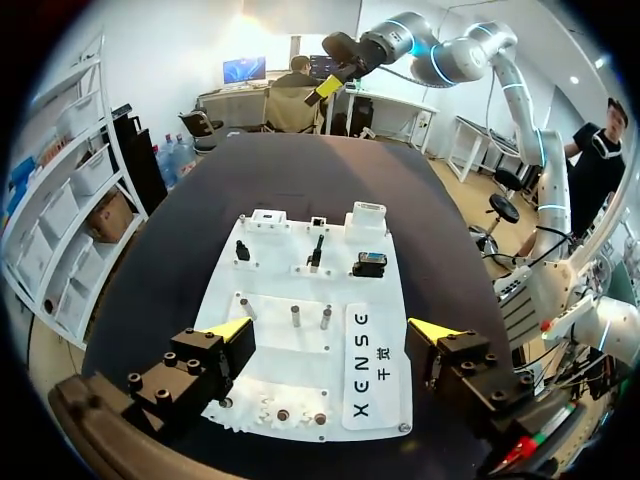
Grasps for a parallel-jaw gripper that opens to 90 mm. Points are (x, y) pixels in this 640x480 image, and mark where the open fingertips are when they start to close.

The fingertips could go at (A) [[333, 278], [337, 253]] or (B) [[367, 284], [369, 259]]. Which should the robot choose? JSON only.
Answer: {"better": "B", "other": "misses"}

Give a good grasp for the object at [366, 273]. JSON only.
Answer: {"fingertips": [[342, 259], [392, 282]]}

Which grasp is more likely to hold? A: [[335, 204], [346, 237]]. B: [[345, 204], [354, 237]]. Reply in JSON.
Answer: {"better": "B", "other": "slips"}

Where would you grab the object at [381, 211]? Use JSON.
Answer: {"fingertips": [[338, 220], [395, 227]]}

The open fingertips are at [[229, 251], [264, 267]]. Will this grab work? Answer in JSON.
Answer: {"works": true}

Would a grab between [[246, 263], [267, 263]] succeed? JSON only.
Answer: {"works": false, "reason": "finger_hits_object"}

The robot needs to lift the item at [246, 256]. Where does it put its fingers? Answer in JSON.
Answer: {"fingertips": [[243, 277], [246, 243]]}

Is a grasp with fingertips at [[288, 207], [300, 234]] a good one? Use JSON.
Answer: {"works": false, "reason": "misses"}

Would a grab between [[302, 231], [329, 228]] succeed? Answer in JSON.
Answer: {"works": true}

